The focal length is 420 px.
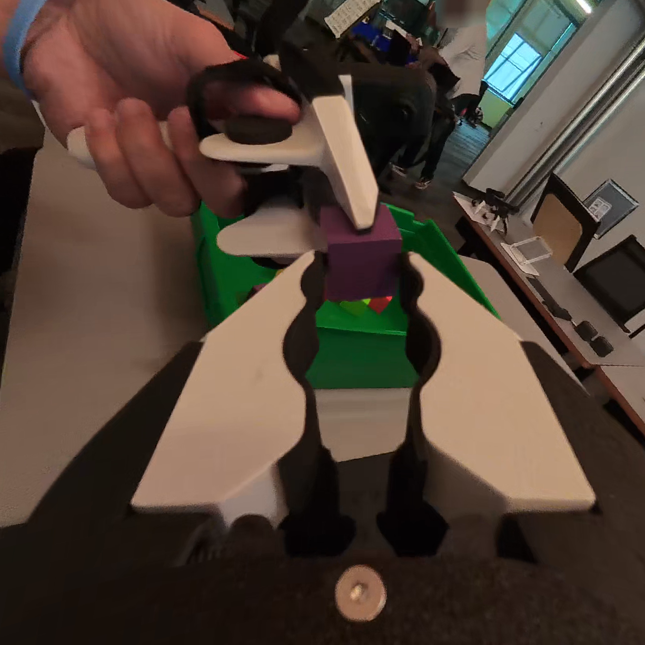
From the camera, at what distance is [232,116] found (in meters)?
0.179

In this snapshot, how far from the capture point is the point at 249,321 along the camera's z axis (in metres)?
0.103

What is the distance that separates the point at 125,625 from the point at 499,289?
833mm

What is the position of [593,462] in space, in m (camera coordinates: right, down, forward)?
(0.044, 0.022, 0.065)

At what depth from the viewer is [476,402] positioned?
0.077 m

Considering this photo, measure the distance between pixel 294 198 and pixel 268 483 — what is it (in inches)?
6.61

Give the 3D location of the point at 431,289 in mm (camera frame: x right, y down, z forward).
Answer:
(30, -9, 109)

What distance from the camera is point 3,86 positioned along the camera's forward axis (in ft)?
6.971

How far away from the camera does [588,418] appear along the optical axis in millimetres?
72

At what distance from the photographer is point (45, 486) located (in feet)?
0.861

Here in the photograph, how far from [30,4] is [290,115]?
0.428 feet

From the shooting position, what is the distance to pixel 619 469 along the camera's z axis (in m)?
0.064

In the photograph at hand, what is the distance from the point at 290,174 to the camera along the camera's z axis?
0.218 meters

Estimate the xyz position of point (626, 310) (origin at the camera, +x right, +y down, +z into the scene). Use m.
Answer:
(1.905, -0.084, 2.437)

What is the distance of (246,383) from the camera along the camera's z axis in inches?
3.40
